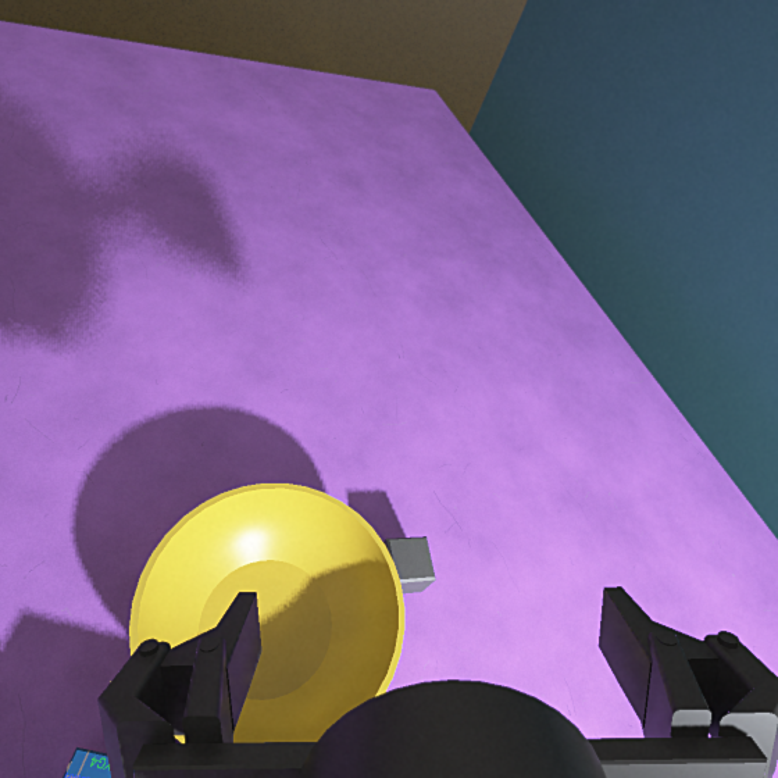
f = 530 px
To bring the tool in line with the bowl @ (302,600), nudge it left.
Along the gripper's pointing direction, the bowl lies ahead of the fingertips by 0.098 meters.
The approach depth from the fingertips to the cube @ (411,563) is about 0.111 meters.
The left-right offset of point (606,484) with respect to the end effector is 0.146 meters right.
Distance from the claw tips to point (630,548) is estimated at 0.254 meters.
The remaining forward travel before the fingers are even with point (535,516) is 0.183 meters.
